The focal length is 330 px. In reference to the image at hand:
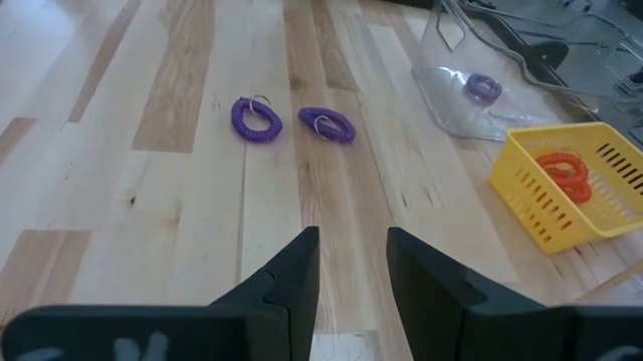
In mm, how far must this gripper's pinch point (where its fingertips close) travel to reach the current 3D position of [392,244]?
16

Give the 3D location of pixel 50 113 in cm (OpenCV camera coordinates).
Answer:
(-22.1, -5.7, 26.4)

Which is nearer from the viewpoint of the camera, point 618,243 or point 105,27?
point 618,243

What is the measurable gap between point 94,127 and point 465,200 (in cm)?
33.0

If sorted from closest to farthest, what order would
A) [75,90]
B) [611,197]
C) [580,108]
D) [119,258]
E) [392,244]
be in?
1. [392,244]
2. [119,258]
3. [75,90]
4. [611,197]
5. [580,108]

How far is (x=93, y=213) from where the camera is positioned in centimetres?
21.9

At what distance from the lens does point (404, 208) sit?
0.284 meters

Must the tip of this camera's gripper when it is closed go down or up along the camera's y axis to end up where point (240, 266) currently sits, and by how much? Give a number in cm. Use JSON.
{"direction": "down", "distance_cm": 3.7}

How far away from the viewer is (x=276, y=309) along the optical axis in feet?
0.185

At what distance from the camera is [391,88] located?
0.402 meters

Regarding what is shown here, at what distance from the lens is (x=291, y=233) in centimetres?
24.3

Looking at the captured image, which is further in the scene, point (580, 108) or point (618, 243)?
point (580, 108)

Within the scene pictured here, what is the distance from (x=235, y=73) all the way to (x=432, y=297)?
13.27 inches

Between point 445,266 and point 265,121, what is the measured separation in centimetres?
26.4

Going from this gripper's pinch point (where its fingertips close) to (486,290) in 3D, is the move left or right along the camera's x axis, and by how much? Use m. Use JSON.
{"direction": "right", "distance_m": 0.022}

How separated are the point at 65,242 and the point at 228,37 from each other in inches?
11.52

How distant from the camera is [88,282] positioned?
19.2 centimetres

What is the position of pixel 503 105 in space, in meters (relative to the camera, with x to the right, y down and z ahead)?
(0.243, -0.103, 0.433)

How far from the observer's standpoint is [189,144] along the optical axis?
27.5 cm

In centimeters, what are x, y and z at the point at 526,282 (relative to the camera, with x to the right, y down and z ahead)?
(16.6, 8.0, 26.2)

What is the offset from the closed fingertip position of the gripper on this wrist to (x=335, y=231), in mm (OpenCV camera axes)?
(0, 19, 144)

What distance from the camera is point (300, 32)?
1.454 ft

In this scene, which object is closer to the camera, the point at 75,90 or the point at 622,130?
the point at 75,90

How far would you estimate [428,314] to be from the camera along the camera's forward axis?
7.3 centimetres

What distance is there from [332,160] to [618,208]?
0.301 meters

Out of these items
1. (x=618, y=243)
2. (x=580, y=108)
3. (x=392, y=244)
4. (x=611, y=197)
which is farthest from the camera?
(x=580, y=108)

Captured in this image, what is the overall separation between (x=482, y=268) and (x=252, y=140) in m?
0.222
